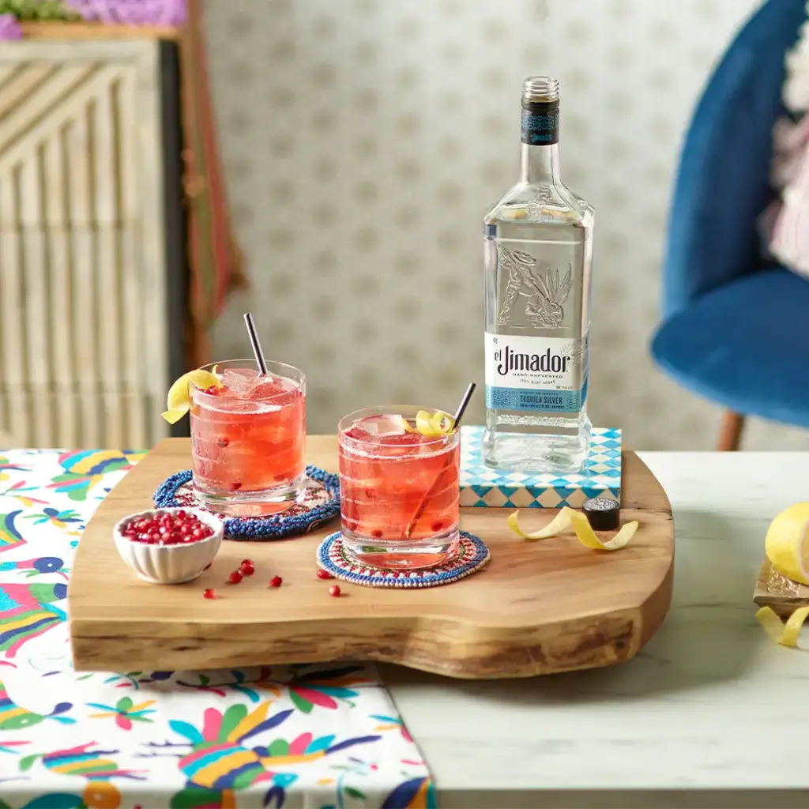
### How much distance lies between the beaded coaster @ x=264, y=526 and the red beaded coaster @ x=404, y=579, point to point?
0.4 ft

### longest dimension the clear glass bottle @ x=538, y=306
0.9 ft

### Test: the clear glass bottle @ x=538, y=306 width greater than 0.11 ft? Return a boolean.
true

